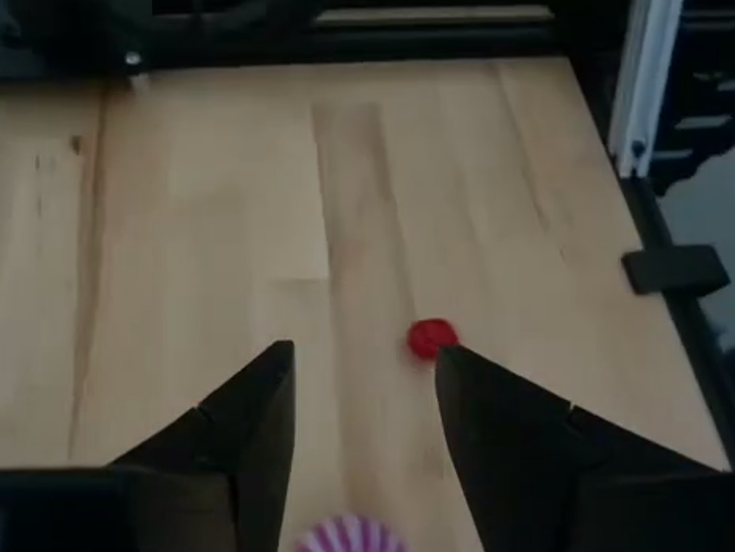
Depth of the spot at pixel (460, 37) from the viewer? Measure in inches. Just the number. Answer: 14.8
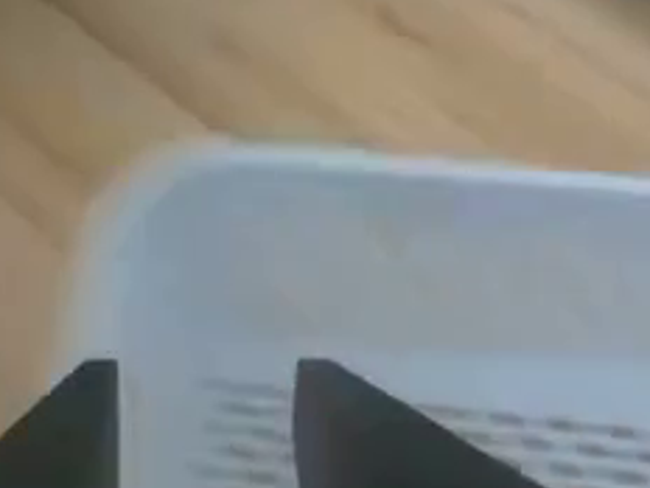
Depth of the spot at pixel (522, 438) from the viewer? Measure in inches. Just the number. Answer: 9.5
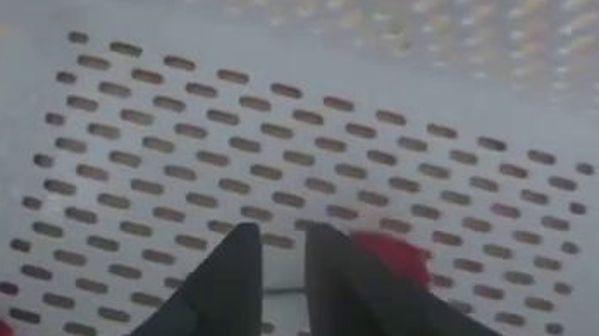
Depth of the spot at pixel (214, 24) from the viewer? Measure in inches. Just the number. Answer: 5.8
